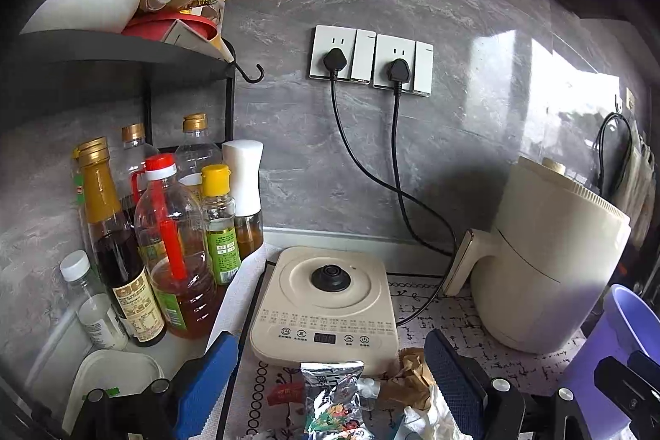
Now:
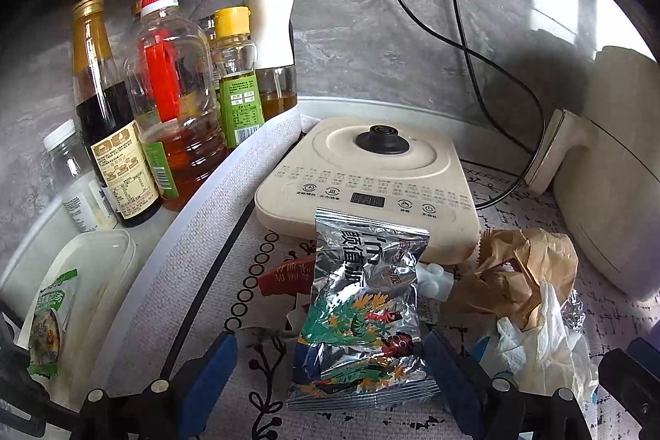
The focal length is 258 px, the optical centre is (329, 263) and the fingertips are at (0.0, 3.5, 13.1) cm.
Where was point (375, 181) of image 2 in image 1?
[328, 320]
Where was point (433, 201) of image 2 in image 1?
[367, 332]
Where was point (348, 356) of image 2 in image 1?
[327, 435]
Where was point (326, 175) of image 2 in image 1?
[295, 318]
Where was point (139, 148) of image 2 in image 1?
[150, 290]
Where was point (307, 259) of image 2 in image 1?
[294, 384]
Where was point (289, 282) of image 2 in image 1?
[286, 399]
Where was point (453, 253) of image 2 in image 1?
[380, 368]
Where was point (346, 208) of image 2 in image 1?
[312, 348]
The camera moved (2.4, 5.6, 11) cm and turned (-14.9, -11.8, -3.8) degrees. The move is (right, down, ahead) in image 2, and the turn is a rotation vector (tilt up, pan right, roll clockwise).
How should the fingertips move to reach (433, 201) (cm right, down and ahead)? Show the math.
In image 1: (367, 332)
Lens distortion: too large to triangulate
Depth ≈ 18.0 cm
Right of the camera ≈ 7.9 cm
Down from the camera ≈ -4.7 cm
Offset = (right, down, depth) - fingertips = (7.9, -4.7, 18.0) - (0.0, 3.5, 13.1) = (7.9, -8.2, 4.9) cm
Between the fingers? no
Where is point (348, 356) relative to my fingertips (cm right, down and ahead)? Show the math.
In image 1: (327, 435)
Lens distortion: too large to triangulate
Depth ≈ 10.5 cm
Right of the camera ≈ 0.8 cm
Down from the camera ≈ 4.0 cm
Offset = (right, down, depth) - fingertips = (0.8, 4.0, 10.5) - (0.0, 3.5, 13.1) = (0.8, 0.5, -2.6) cm
Between the fingers? maybe
